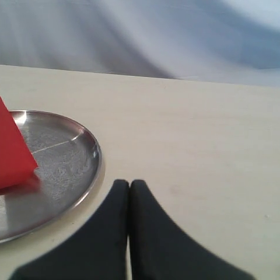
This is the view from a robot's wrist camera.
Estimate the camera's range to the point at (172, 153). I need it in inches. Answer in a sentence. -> Looking through the camera, the point at (172, 153) is about 17.9 in away.
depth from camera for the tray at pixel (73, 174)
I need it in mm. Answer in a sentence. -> From the lens, the tray at pixel (73, 174) is about 388 mm away.
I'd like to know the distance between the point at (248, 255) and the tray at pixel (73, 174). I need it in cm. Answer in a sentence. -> Measured in 3D, the distance from the point at (248, 255) to the tray at pixel (73, 174) is 22.8 cm.
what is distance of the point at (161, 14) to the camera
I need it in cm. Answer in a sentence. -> The distance from the camera to the point at (161, 14) is 97.1 cm.
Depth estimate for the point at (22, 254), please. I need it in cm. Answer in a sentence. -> From the viewpoint of this photo, the point at (22, 254) is 29.2 cm away.
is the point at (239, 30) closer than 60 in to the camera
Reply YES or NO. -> YES
